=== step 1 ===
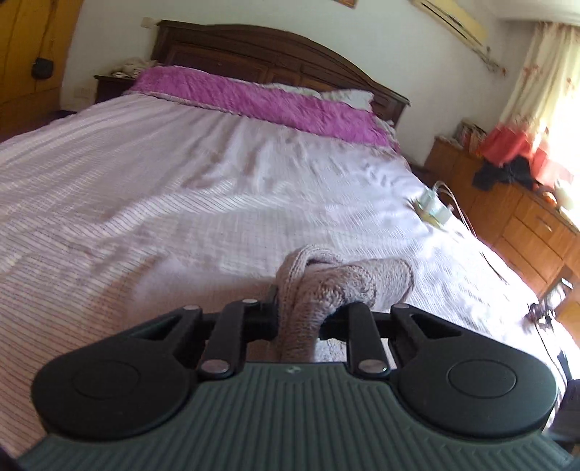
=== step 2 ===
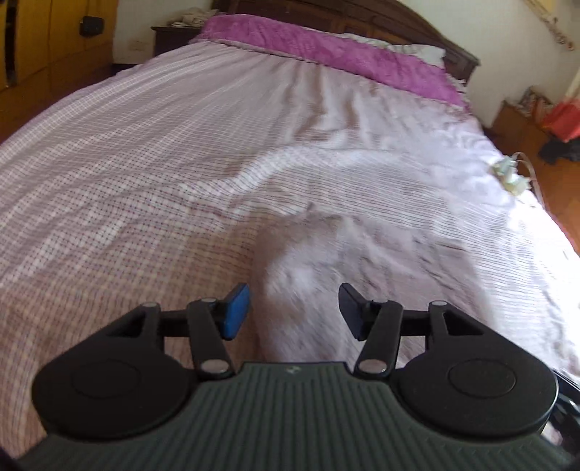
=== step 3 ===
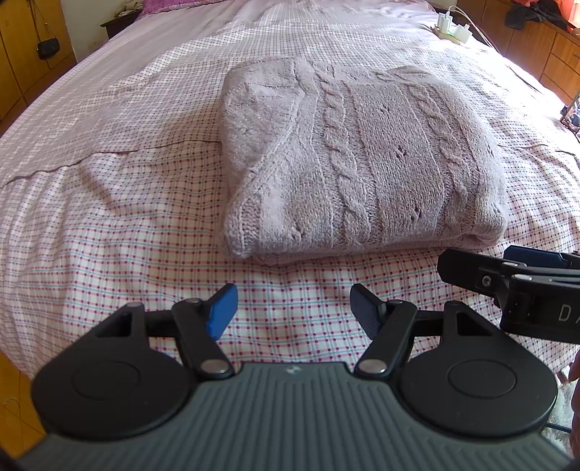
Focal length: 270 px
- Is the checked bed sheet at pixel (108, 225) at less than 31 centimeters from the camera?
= Yes.
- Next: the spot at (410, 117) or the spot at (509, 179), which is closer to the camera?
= spot at (410, 117)
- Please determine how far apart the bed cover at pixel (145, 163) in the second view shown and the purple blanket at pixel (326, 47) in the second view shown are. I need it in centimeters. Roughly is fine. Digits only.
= 127
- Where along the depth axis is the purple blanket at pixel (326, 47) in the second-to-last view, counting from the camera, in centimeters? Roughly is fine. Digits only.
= 119
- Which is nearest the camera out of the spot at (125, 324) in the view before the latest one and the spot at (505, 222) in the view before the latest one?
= spot at (125, 324) in the view before the latest one
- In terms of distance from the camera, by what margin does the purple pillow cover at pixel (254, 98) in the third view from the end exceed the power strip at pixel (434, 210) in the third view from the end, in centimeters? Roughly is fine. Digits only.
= 47
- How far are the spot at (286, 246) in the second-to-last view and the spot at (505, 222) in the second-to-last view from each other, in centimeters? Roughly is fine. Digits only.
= 53
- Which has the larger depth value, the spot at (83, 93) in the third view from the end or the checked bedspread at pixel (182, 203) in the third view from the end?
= spot at (83, 93) in the third view from the end
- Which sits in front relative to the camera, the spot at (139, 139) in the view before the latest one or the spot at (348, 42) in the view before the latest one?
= spot at (139, 139) in the view before the latest one
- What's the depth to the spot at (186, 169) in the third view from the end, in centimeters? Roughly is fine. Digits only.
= 55
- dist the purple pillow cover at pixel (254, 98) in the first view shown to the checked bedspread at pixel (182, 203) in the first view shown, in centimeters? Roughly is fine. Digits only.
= 116
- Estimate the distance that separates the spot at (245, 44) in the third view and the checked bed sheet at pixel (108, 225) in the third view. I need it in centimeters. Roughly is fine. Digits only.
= 43
